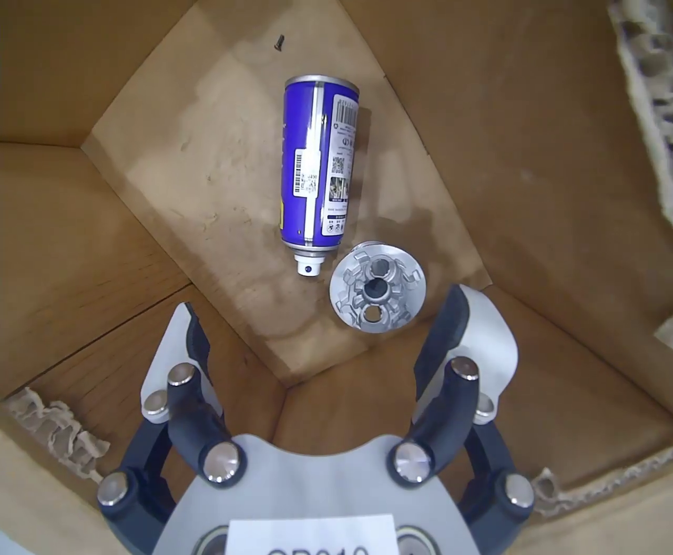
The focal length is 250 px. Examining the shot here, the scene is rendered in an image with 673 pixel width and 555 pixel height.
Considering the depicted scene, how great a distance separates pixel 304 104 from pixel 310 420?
0.725 ft

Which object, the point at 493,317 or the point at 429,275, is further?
the point at 429,275

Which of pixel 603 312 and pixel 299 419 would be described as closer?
pixel 603 312

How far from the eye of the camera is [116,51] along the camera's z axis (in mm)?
152

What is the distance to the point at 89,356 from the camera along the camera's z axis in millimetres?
140

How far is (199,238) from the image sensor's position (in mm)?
216

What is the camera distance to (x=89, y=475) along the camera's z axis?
0.369ft

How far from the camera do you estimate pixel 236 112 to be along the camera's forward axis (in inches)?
7.08

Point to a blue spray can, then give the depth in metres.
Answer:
(317, 174), 0.151 metres

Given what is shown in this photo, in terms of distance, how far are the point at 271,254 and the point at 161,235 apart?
0.319 feet

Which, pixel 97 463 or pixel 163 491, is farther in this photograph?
pixel 97 463

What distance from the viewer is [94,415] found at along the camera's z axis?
0.420 ft

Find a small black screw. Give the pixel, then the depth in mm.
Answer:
(279, 41), 161 mm

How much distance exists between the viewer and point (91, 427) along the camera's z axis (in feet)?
0.408

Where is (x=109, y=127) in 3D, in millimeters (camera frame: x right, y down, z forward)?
(-172, -115, 191)

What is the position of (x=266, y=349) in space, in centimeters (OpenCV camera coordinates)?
(-6.0, 7.5, 24.9)

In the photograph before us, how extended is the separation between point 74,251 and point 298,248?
145 millimetres

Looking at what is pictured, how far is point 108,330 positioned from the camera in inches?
6.11

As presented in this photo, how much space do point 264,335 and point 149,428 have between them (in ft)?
0.557
